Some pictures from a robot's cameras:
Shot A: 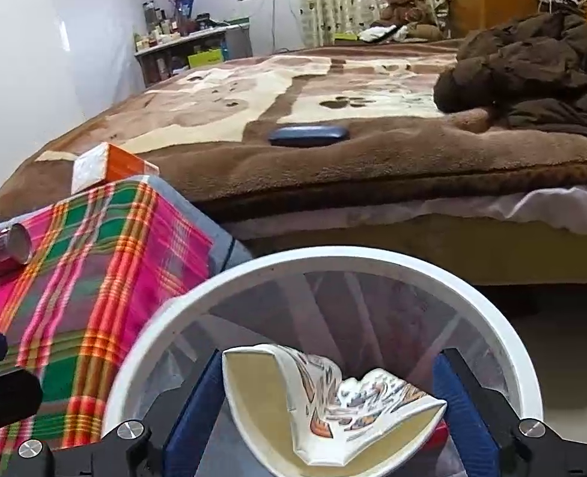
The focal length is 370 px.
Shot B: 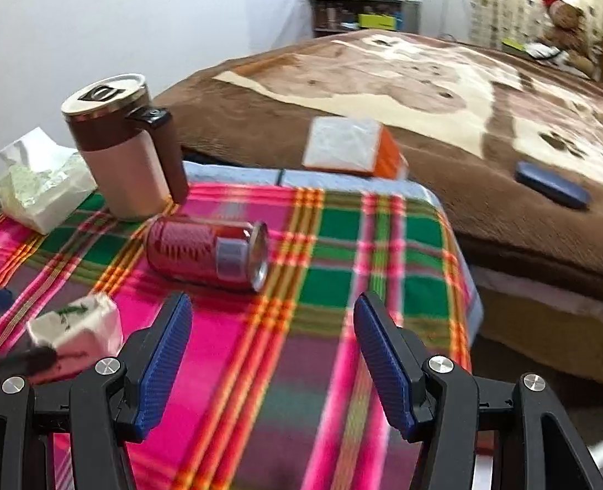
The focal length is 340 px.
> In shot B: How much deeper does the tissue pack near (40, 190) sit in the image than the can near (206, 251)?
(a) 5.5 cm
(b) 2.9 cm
a
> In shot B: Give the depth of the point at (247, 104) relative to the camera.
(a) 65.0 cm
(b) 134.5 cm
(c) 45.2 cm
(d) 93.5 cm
a
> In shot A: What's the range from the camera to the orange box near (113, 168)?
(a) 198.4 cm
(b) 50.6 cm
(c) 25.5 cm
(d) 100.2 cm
b
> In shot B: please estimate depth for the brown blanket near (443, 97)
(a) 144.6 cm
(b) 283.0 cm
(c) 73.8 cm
c
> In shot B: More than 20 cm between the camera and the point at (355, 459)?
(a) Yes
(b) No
b
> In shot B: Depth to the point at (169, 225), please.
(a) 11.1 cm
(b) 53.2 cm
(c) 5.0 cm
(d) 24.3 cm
d
